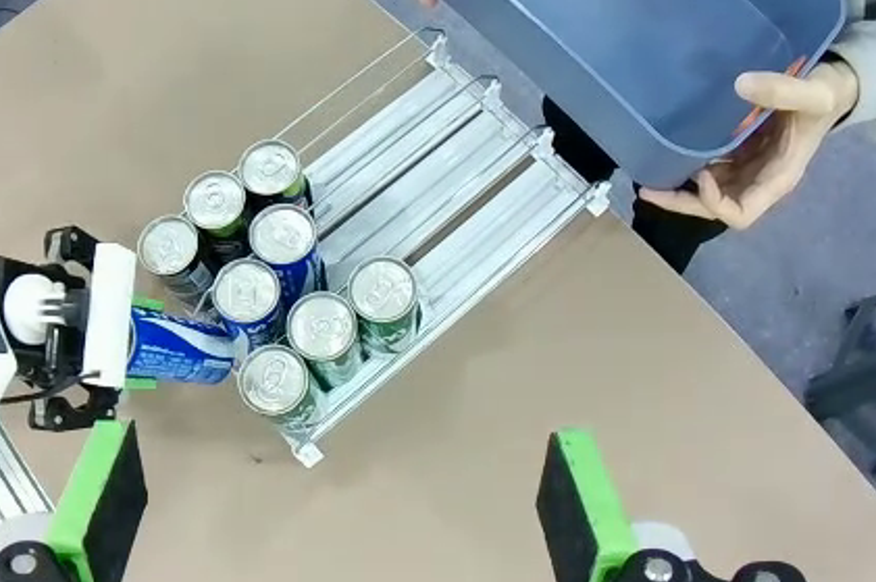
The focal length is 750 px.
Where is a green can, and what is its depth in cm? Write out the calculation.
Location: (277, 391)
Opposite edges: (258, 413), (306, 366)
Size in pixels = sqrt((306 - 258)^2 + (413 - 366)^2) = 67 px
Actual size ≈ 4.8 cm
Distance = focal length * actual size / size in pixels = 750 * 4.8 / 67 = 53.7 cm
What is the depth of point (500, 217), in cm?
70.4
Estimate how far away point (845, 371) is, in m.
1.322
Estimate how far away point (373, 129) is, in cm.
75.5
